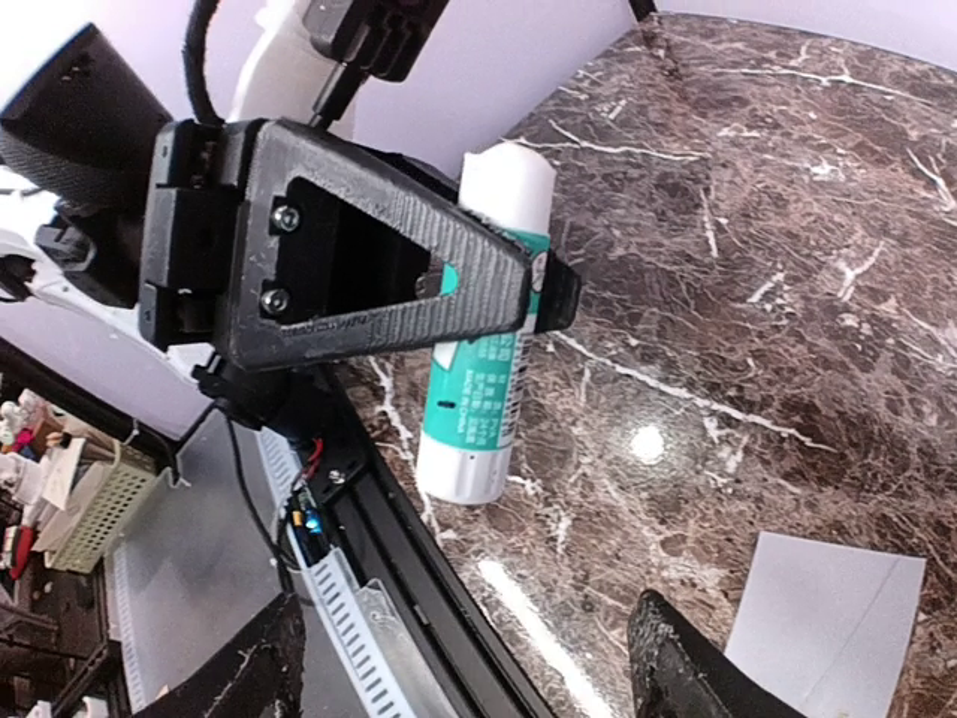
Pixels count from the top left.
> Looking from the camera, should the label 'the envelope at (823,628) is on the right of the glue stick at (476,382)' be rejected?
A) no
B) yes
A) no
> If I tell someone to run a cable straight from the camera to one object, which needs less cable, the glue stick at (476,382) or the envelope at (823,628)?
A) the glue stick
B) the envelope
A) the glue stick
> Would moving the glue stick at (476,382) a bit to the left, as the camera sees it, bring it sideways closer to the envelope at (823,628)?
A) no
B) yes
A) no
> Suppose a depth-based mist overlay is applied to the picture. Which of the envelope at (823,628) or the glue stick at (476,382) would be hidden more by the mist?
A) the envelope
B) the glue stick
A) the envelope
